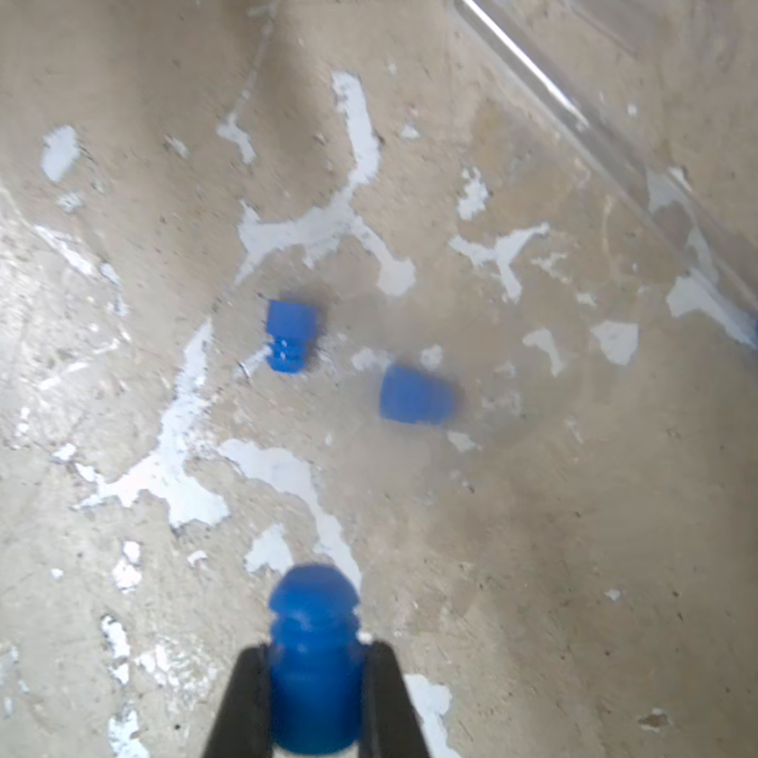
the blue stopper at (317, 655) - width: 0.014 m
viewer distance to the blue stopper at (317, 655): 0.086 m
